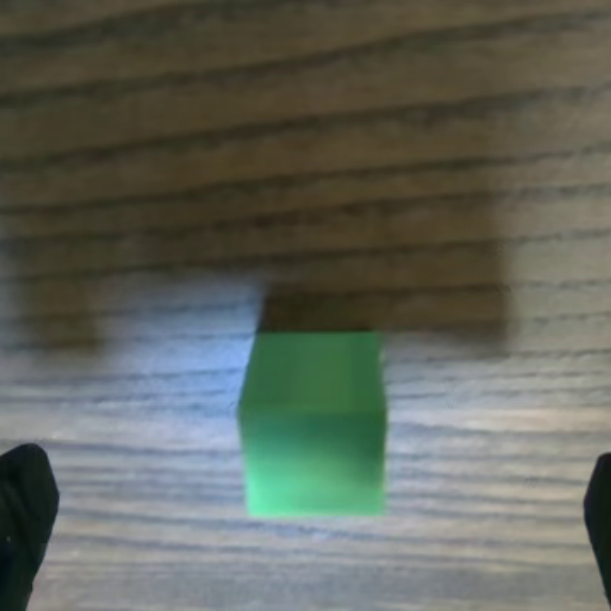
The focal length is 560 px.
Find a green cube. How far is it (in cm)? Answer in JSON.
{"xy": [314, 425], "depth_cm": 9.7}
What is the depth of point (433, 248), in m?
0.116
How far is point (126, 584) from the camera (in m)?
0.160
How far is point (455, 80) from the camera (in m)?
0.103
